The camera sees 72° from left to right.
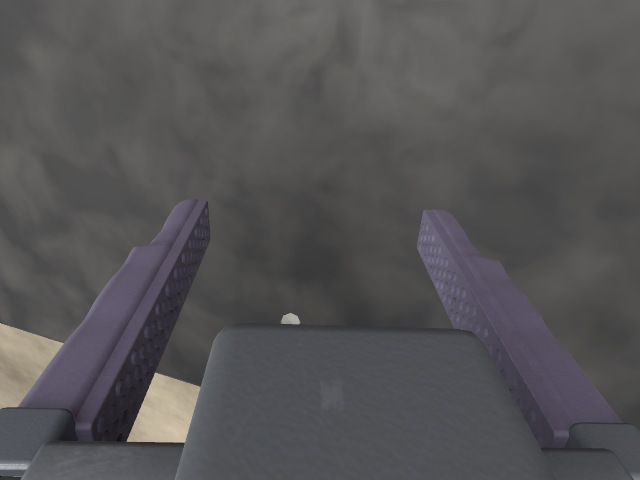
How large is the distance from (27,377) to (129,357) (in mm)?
2890

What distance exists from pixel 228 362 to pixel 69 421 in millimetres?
46

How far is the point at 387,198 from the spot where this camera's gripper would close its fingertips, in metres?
0.071

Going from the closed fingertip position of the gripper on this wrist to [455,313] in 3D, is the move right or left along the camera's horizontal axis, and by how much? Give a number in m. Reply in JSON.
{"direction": "right", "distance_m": 0.041}

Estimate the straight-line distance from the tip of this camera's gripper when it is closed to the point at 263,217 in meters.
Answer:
0.097

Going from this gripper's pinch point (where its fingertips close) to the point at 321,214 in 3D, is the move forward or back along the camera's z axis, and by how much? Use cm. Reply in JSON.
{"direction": "forward", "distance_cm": 7.7}

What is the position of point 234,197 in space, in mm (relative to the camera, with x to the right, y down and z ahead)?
(-51, -25, 260)

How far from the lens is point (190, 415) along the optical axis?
6.681 feet

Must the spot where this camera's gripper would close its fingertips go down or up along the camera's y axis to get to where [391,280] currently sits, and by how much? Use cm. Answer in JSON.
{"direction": "down", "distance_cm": 2.9}

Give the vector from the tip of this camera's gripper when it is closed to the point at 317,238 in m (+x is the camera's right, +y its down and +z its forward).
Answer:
(0.000, 0.005, 0.086)

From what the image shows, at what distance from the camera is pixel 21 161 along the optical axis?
30.6 cm

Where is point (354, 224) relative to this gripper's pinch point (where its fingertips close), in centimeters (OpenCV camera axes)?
(2.1, -0.3, 7.3)

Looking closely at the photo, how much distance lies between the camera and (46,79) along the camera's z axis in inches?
10.37

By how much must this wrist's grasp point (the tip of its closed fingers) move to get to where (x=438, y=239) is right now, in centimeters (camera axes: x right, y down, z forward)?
(4.1, 0.6, -2.1)

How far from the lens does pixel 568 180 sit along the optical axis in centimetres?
19.4

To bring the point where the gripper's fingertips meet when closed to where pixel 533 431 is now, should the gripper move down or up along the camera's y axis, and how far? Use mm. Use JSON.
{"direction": "down", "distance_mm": 43}

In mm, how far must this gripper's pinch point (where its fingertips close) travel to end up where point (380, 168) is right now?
68

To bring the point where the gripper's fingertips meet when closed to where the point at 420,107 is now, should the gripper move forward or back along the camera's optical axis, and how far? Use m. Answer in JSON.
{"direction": "forward", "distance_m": 0.031}

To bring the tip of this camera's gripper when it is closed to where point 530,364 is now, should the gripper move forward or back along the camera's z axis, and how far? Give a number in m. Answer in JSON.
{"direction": "back", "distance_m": 0.075}

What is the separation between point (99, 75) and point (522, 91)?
222 millimetres
